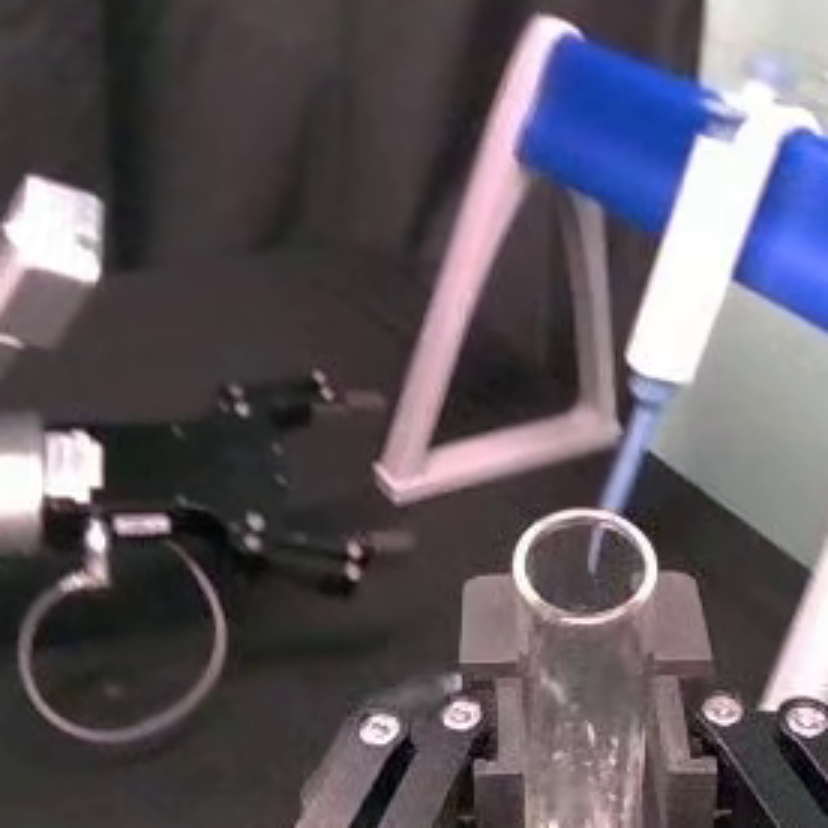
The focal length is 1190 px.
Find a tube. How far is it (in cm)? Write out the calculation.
Pixel: (583, 565)
Edges: (523, 681), (649, 681)
Span in pixels = 649 − 523 = 126 px
Actual span ≈ 1.5 cm
Depth = focal length × actual span ÷ span in pixels = 1190 × 1.5 ÷ 126 = 14.2 cm
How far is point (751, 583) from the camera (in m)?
0.641
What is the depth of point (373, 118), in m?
0.970
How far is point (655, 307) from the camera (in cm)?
49.8
